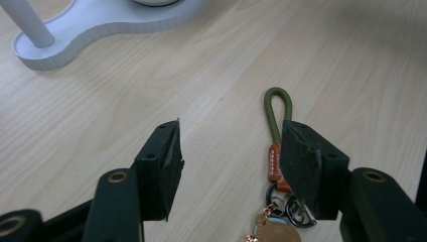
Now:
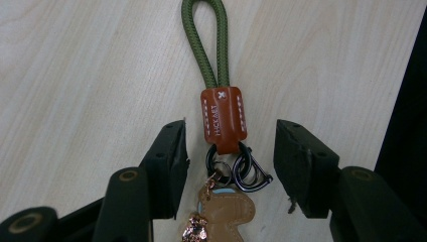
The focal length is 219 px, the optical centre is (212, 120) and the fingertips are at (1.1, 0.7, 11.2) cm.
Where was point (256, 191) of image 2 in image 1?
[303, 228]
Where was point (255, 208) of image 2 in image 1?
[301, 241]
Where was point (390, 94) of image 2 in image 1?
[411, 185]
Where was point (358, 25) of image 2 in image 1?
[380, 132]
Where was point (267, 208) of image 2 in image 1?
out of view
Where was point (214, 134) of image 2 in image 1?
[276, 174]
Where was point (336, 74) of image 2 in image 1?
[367, 159]
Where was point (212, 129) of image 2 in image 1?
[276, 170]
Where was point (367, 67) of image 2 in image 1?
[390, 160]
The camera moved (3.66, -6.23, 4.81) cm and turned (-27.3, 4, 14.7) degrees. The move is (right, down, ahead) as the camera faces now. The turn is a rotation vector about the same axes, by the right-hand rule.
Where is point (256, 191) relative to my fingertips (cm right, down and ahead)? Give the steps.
In image 1: (303, 228)
Lens distortion: small
Without the rotation = (303, 228) rotated by (27.3, -4, -14.7) degrees = (288, 95)
Disparity in y = 95 - 191 = -96 px
Pixels from centre = 95 - 120 = -25 px
Depth = (focal length × move down - pixels from centre × move ahead) / disparity = (219 × (-6.23) - (-25) × 4.81) / (-96) = (-1364.37 - (-120.25)) / (-96) = -1244.12 / (-96) = 13.0 cm
Right of the camera = (x - centre x) × depth / focal length = (256 - 212) × 13.0 / 219 = 2.6 cm
Down from the camera = (y - centre y) × depth / focal length = (191 - 120) × 13.0 / 219 = 4.2 cm
From the fingertips = (right, down, depth) - fingertips = (2.6, 4.2, 13.0) - (1.1, 0.7, 11.2) = (1.5, 3.5, 1.8) cm
If I closed now, would that point be between the fingertips? no
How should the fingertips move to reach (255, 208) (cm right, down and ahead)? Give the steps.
In image 1: (301, 241)
Lens distortion: small
Without the rotation = (301, 241) rotated by (27.3, -4, -14.7) degrees = (287, 105)
Disparity in y = 105 - 208 = -103 px
Pixels from centre = 105 - 120 = -15 px
Depth = (focal length × move down - pixels from centre × move ahead) / disparity = (219 × (-6.23) - (-15) × 4.81) / (-103) = (-1364.37 - (-72.15)) / (-103) = -1292.22 / (-103) = 12.5 cm
Right of the camera = (x - centre x) × depth / focal length = (255 - 212) × 12.5 / 219 = 2.5 cm
Down from the camera = (y - centre y) × depth / focal length = (208 - 120) × 12.5 / 219 = 5.0 cm
From the fingertips = (right, down, depth) - fingertips = (2.5, 5.0, 12.5) - (1.1, 0.7, 11.2) = (1.4, 4.3, 1.3) cm
If I closed now, would that point be between the fingertips? no
